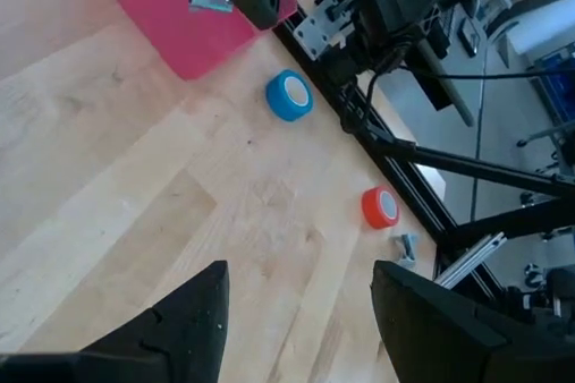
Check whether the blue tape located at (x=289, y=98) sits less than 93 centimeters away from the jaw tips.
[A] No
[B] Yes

[B]

